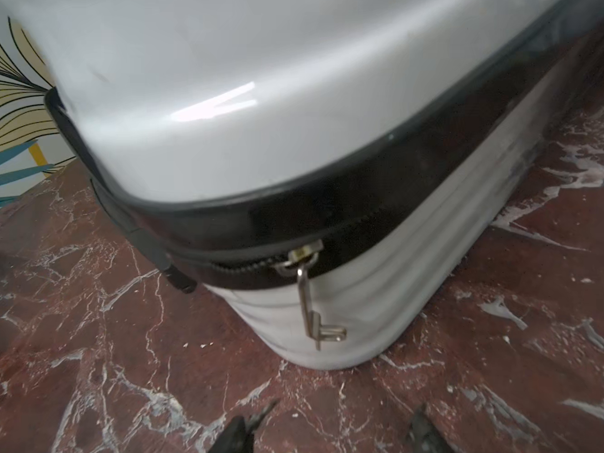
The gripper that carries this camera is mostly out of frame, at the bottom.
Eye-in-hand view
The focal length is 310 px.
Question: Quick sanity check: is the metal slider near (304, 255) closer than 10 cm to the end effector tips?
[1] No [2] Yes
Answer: [2] Yes

